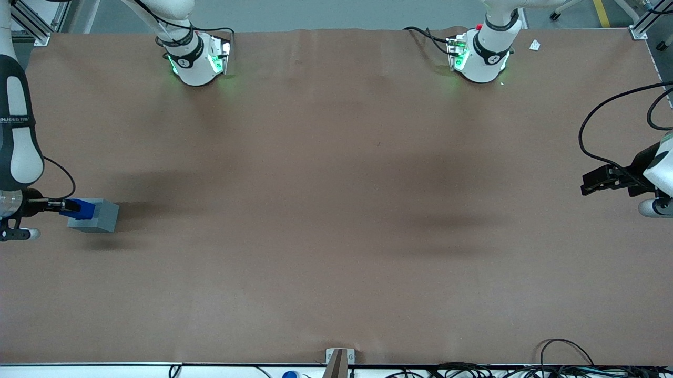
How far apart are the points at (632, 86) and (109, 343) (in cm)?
193.0
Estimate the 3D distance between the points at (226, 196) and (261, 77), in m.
0.48
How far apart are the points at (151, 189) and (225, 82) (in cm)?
47.1
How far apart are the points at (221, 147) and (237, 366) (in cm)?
69.7
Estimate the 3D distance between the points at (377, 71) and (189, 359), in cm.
112.3
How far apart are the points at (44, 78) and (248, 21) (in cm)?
144.2
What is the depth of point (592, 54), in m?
1.32
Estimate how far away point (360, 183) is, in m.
1.15
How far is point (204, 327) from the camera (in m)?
1.00
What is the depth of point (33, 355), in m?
0.98
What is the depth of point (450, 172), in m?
1.15
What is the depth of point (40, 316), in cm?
101.1
